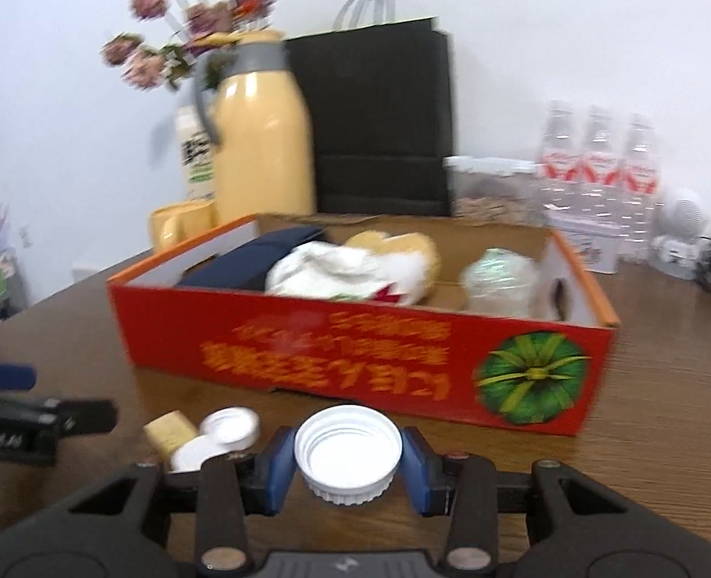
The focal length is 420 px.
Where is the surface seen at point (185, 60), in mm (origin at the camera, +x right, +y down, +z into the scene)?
(-290, -408, 606)

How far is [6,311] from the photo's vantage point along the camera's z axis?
4.443 ft

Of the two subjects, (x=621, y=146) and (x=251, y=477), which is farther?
(x=621, y=146)

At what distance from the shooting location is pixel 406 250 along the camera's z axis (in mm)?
357

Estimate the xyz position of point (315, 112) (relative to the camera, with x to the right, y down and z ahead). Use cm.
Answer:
(-6.0, -27.1, 59.7)

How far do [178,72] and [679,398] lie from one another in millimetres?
780

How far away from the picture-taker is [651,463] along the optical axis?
6.88 inches

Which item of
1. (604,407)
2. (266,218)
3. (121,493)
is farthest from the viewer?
(266,218)

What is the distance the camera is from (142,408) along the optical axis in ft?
0.788

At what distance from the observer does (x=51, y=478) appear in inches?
6.87

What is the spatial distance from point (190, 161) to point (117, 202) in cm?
53.6

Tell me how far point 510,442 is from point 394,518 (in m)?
0.082

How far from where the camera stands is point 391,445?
129 mm

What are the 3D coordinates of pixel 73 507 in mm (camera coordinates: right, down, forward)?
(-55, 41, 59)

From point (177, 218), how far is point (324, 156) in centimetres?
23.8

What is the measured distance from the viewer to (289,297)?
0.720ft

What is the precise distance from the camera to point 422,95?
0.514 meters

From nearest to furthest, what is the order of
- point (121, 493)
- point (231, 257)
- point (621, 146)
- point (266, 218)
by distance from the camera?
point (121, 493) → point (231, 257) → point (266, 218) → point (621, 146)

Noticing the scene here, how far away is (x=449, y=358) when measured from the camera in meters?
0.207

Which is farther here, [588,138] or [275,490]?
[588,138]

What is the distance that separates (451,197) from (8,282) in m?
1.824

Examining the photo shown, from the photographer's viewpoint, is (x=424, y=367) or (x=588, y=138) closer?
(x=424, y=367)

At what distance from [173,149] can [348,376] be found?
83.4 cm
